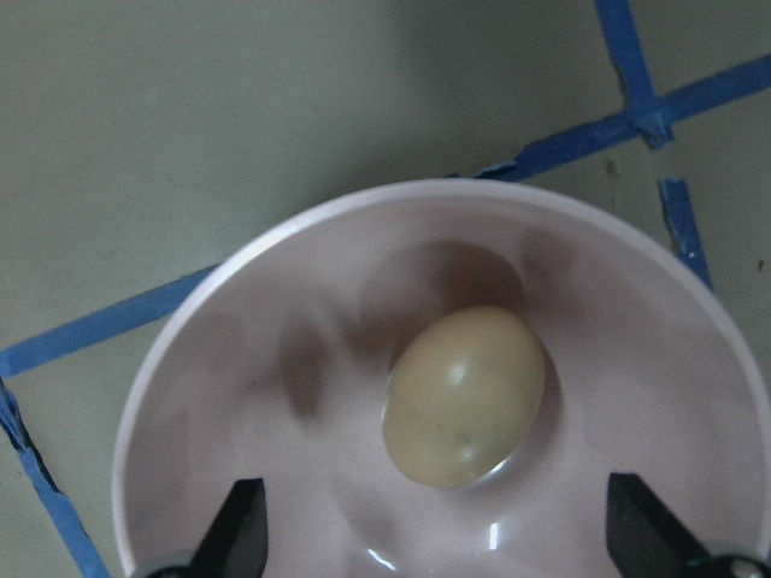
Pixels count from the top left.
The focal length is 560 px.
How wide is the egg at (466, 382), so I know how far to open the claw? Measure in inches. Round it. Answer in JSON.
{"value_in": 2}
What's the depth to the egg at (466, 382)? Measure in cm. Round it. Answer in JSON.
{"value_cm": 15}
